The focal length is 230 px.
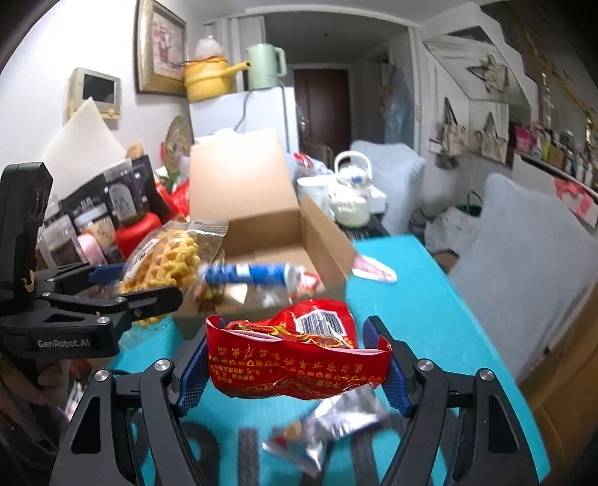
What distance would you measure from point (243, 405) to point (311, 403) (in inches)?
3.25

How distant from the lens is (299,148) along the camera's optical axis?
1.032 metres

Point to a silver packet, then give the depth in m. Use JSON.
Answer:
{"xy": [329, 426], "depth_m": 0.176}

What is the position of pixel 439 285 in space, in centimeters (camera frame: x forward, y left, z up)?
(35.9, -26.6, -5.6)

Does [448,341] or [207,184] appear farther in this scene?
[207,184]

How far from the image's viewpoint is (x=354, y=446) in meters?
0.178

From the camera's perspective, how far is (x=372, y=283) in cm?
39.8

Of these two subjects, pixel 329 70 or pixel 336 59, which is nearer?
pixel 336 59

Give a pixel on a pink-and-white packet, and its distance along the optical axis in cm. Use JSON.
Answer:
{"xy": [374, 269], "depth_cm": 41.9}

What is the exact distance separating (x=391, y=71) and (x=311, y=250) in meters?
2.381

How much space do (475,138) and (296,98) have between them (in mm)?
2795

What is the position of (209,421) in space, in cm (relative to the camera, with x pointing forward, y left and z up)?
(20.9, 10.1, -20.1)

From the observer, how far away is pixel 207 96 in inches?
32.41

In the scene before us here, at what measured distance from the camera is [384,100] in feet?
6.019

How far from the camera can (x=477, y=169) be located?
155.6 cm

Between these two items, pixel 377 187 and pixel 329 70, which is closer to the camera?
pixel 377 187

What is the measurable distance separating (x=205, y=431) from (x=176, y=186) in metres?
0.652

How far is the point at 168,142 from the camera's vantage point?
1.884ft

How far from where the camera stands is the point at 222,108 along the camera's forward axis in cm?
87.8

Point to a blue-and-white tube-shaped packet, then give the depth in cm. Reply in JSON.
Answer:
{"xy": [254, 275], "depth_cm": 28.2}
